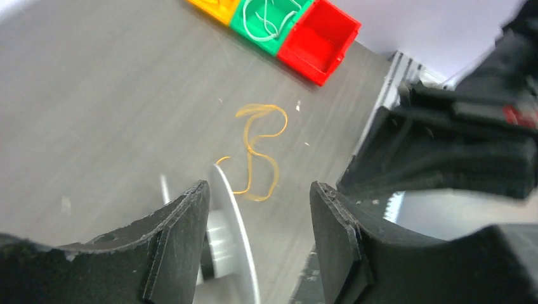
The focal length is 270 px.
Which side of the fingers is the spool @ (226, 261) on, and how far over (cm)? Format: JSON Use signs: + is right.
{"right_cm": -4.6}
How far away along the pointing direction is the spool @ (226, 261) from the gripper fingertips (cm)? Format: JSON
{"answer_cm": 2.6}
